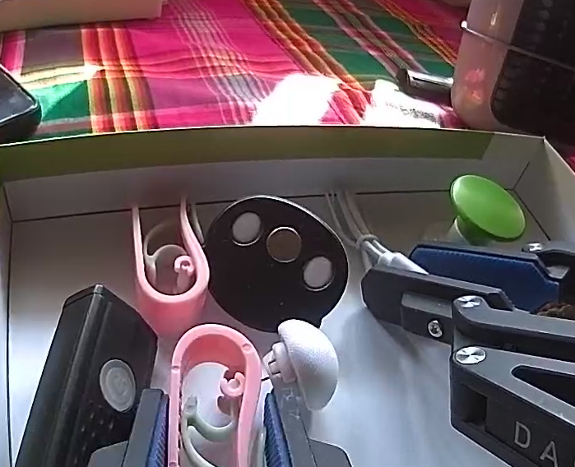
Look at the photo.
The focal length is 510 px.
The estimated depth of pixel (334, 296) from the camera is 154 millimetres.
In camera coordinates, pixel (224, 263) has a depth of 151 millimetres.
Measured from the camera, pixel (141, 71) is 255 millimetres away.
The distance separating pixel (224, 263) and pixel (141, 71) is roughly 153 millimetres.
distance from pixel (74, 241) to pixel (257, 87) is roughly 140 millimetres
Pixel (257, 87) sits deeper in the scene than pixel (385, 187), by 48 millimetres.
